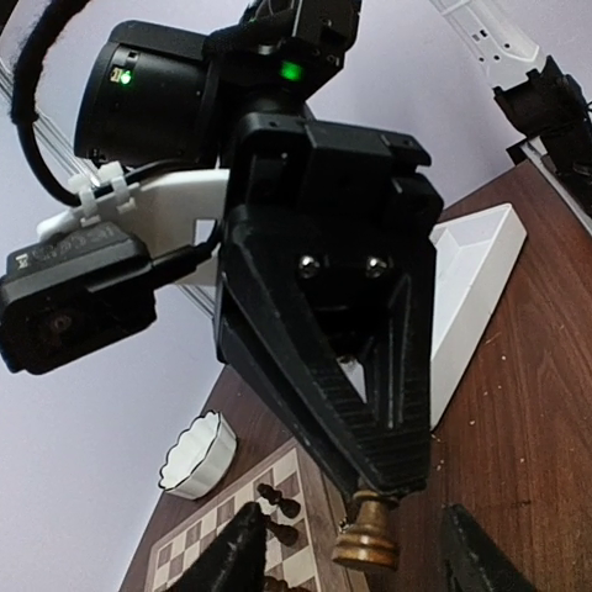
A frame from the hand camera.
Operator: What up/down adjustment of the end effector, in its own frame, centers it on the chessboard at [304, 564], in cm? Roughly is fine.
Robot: down by 20
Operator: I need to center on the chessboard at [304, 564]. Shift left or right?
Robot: left
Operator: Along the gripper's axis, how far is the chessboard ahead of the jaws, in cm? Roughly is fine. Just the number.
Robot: 11
